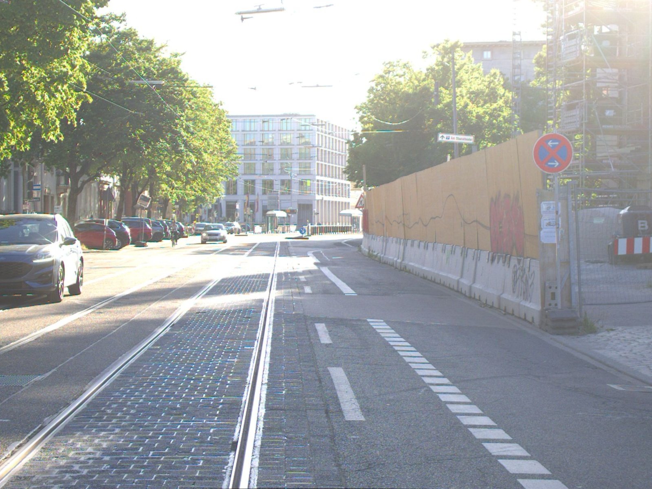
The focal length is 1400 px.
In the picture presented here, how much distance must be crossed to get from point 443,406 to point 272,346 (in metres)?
5.81

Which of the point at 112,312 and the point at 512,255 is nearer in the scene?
the point at 112,312

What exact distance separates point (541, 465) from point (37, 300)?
18126mm

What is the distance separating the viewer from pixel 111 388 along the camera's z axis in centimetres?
1254

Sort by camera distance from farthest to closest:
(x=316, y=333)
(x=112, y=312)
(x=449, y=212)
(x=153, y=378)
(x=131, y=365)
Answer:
(x=449, y=212), (x=112, y=312), (x=316, y=333), (x=131, y=365), (x=153, y=378)

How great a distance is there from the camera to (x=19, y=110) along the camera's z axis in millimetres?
47521

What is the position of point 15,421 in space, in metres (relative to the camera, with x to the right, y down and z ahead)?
(-2.31, 1.31, 10.36)

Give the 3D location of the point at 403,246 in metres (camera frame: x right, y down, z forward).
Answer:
(2.87, 0.08, 51.98)

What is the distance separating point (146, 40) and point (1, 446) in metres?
62.2

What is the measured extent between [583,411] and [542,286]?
433 inches

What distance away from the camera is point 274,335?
59.0 feet

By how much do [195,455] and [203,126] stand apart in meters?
66.9

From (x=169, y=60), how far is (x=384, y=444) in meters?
65.5

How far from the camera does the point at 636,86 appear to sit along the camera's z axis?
197ft

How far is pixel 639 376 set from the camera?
1566cm

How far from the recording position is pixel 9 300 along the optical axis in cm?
2568

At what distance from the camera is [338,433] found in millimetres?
9967

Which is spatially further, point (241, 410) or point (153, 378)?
point (153, 378)

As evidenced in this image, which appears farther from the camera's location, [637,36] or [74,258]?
[637,36]

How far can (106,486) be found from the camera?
25.7ft

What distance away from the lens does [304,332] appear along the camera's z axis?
1946cm

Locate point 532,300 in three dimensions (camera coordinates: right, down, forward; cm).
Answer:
(345, 92, 2339)

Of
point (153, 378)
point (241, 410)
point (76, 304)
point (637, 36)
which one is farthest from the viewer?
point (637, 36)
